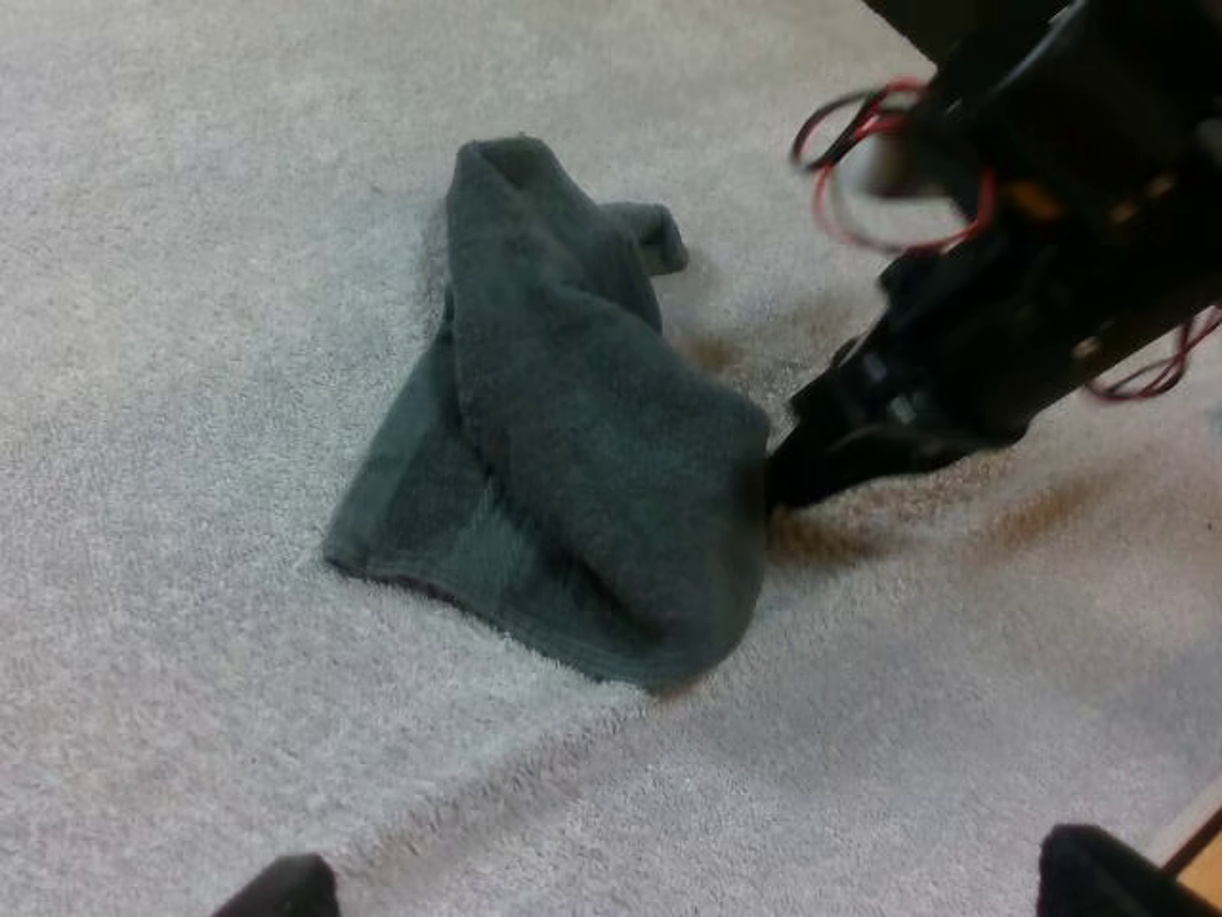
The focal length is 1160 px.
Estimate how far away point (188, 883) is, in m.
0.315
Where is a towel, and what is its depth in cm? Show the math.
Location: (562, 478)
Endpoints: (421, 359), (763, 476)
Size in pixels = √((763 - 421)² + (476 - 359)²) = 361 px
Real size ≈ 13.4 cm
Distance = focal length × real size / size in pixels = 1160 × 13.4 / 361 = 43.1 cm
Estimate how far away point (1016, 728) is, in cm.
42.5
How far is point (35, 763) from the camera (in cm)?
32.1
